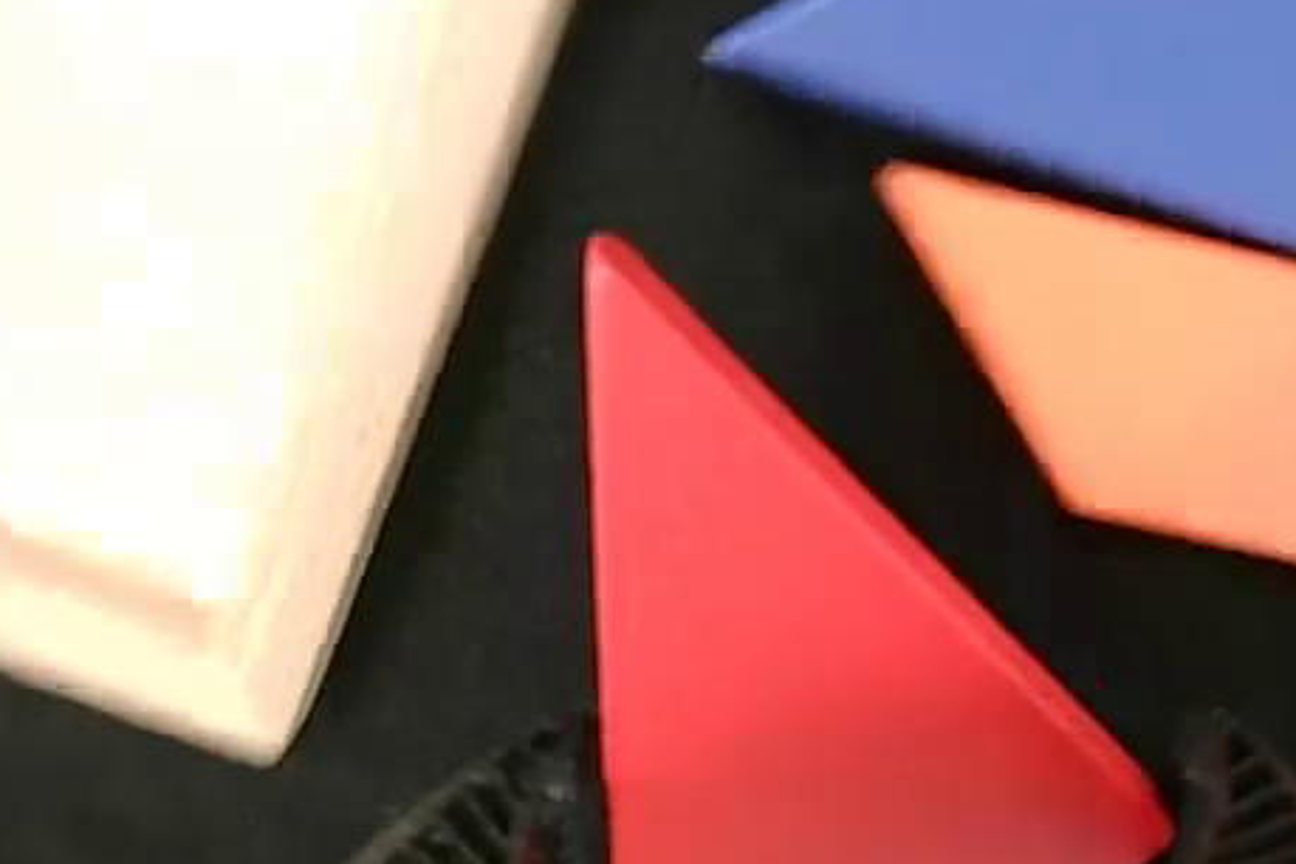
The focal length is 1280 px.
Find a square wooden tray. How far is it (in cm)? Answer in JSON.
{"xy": [117, 261], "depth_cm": 11.7}
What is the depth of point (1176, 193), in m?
0.108
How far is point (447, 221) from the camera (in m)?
0.115
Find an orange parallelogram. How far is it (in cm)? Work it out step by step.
Location: (1229, 388)
Endpoints: (1180, 537), (1252, 249)
Apparent size = sqrt((1252 - 1180)^2 + (537 - 249)^2) = 297 px
Actual size: about 2.7 cm
Depth = focal length * actual size / apparent size = 1280 * 2.7 / 297 = 11.6 cm
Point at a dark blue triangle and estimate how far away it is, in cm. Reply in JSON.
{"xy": [1130, 77], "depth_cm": 10.4}
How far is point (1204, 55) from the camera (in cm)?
10.3
